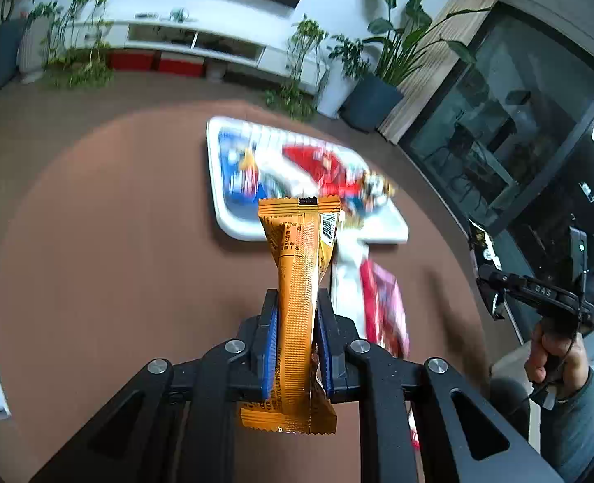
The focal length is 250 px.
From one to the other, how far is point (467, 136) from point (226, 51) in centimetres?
228.0

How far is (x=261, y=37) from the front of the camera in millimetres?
1368

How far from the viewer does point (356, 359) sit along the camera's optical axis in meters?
0.074

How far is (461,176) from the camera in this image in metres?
2.076

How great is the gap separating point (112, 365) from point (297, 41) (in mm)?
1871

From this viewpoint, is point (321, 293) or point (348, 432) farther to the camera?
point (348, 432)

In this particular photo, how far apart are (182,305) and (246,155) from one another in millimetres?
174

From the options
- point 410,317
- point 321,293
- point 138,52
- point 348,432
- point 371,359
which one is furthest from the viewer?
point 138,52

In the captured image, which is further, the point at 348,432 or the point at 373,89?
the point at 373,89

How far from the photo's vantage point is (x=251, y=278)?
22.5 cm

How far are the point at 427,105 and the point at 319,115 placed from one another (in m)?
1.212

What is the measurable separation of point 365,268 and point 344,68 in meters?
1.910

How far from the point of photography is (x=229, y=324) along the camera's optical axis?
7.45 inches

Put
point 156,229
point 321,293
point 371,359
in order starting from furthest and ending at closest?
1. point 156,229
2. point 321,293
3. point 371,359

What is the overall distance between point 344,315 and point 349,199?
172 mm

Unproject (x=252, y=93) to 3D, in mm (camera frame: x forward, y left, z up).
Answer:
(1619, 325, 1080)

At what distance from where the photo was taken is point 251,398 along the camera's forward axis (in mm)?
64

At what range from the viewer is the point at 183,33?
3.863 ft

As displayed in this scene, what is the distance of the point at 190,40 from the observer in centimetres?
120.3

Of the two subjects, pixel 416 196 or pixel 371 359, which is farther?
pixel 416 196

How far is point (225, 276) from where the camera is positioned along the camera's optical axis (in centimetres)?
21.5

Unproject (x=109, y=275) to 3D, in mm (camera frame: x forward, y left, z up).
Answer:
(162, 149, -28)

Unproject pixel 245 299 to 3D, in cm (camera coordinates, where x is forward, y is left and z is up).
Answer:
(21.0, 4.4, -4.9)
